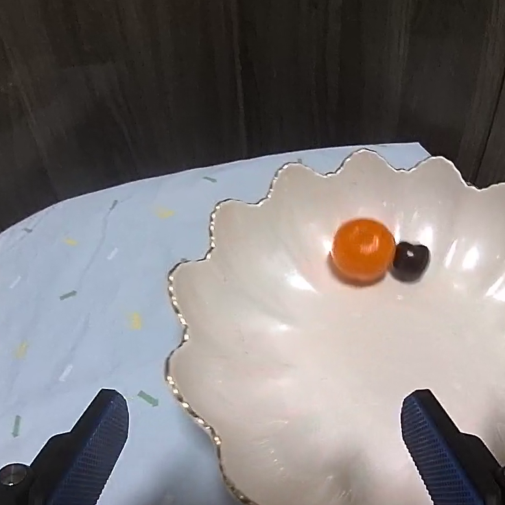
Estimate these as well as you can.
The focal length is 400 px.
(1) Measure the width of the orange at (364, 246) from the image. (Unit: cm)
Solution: 4.3 cm
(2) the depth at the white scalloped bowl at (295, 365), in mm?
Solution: 245 mm
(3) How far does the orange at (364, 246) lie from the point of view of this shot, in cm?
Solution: 26.3 cm
